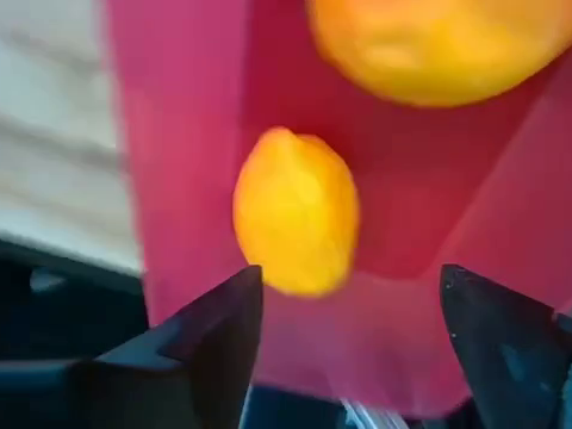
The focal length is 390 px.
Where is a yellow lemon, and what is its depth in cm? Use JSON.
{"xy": [296, 194], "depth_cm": 12.5}
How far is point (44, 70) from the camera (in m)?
0.160
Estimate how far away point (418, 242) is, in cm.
19.1
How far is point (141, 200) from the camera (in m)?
0.199
